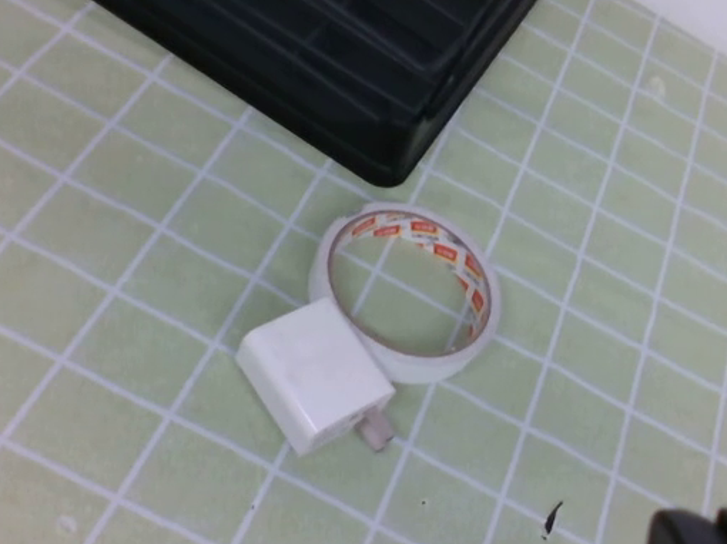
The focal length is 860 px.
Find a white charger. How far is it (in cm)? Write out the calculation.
Position in the image: (305, 362)
Opposite edges: (274, 417), (369, 354)
Size in pixels = √((369 - 274)² + (417 - 354)²) = 114 px
Real size ≈ 4.9 cm
Distance = focal length × real size / size in pixels = 860 × 4.9 / 114 = 37.0 cm
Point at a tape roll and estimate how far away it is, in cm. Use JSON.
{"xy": [382, 220], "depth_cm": 44.1}
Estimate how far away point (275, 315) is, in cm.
40.4
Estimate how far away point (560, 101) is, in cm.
55.6
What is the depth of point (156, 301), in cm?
38.7
